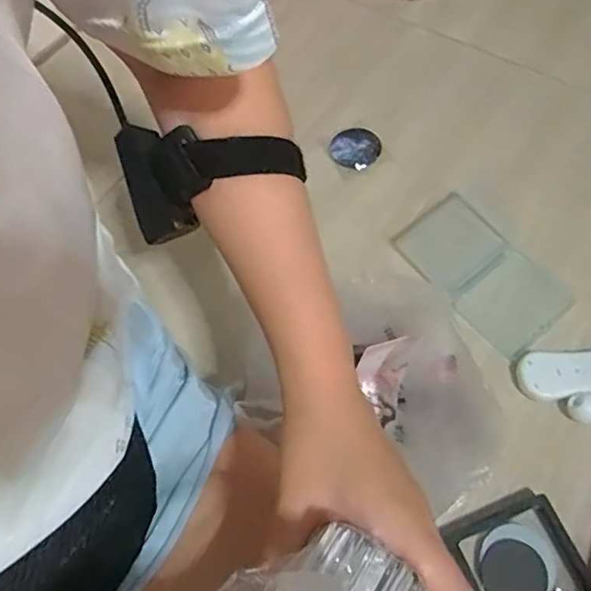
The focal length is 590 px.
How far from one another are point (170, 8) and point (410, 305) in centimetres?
39.3

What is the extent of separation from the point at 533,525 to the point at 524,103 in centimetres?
47.7

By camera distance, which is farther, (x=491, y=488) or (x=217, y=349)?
(x=217, y=349)

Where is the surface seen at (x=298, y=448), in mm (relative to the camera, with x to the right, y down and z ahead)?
(2, 74, 289)

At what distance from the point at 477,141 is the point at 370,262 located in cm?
21.4

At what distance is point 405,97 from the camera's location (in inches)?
27.99

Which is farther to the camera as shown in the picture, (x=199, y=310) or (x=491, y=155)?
(x=491, y=155)

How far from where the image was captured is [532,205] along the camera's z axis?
24.67 inches

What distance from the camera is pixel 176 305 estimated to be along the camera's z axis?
1.947 ft

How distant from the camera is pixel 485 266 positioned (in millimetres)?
590

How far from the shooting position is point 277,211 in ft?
1.011

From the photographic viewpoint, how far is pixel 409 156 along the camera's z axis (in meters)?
0.668

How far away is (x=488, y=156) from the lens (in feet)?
2.162

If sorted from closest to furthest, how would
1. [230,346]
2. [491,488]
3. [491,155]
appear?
[491,488] < [230,346] < [491,155]

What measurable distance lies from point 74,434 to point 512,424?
1.236 feet

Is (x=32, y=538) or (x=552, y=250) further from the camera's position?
(x=552, y=250)

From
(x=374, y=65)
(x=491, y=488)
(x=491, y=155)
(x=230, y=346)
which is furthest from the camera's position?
(x=374, y=65)

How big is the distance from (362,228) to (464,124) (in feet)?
0.653

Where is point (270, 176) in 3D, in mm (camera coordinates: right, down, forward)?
(-13, -62, 309)

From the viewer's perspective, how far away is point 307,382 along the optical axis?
11.69 inches

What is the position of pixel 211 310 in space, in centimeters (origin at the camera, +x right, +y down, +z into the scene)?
(-8.4, 1.5, 59.3)

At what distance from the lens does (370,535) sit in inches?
10.65

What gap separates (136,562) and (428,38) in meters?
0.681
